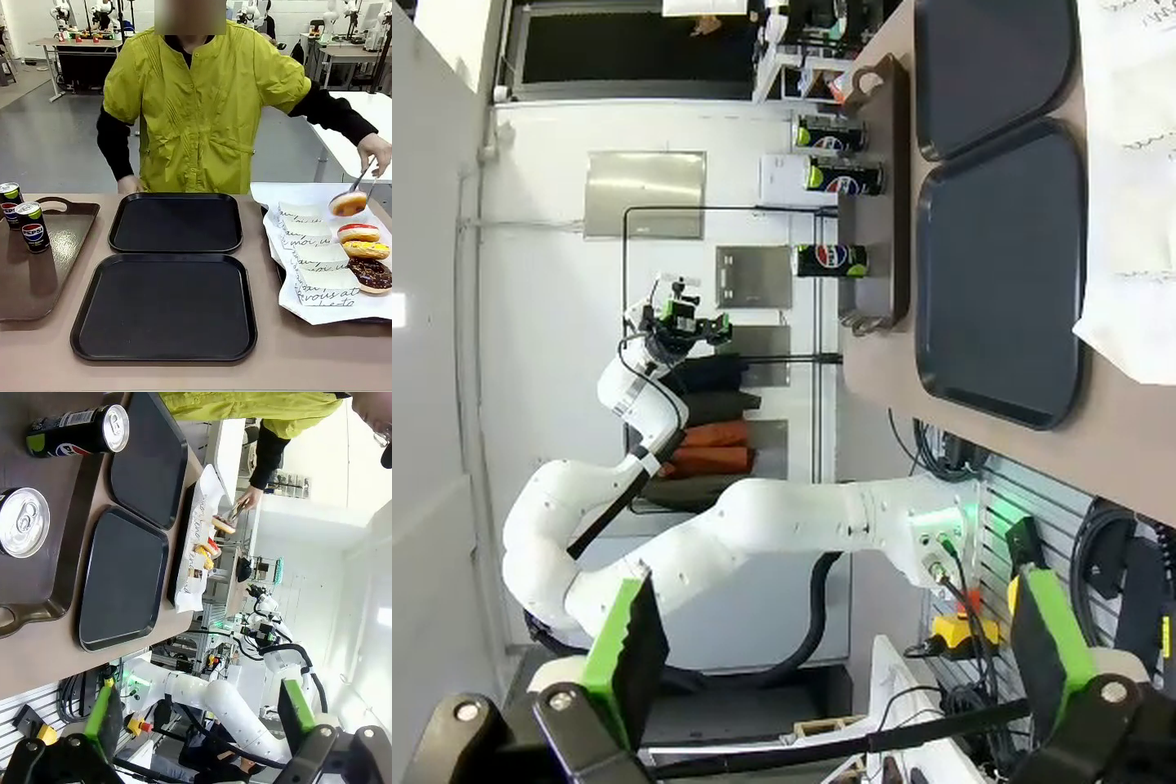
**Please verify whether the lens is less than 200cm from the surface at column 568, row 217.
(A) No (B) Yes**
A

**Looking at this photo, what's the depth of the surface at column 533, row 141?
(A) 218cm (B) 372cm (C) 128cm (D) 75cm**
B

**how far between the surface at column 422, row 50 and the surface at column 533, row 141
(A) 109cm (B) 169cm (C) 45cm (D) 70cm**
A

**How far into the scene is the surface at column 422, row 50, counting from the camera?
(A) 169cm (B) 269cm**
B

**27cm — is the surface at column 1006, row 424 closer than that to the camera?
(A) Yes (B) No**
B

**need distance the surface at column 621, row 286 to the surface at column 990, row 128
(A) 359cm (B) 751cm**
A

**which of the surface at column 990, row 128 and the surface at column 778, row 217 does the camera see from farther away
(A) the surface at column 990, row 128 (B) the surface at column 778, row 217**
B

**does the surface at column 621, row 286 sit further than 900cm away from the lens
(A) Yes (B) No**
B

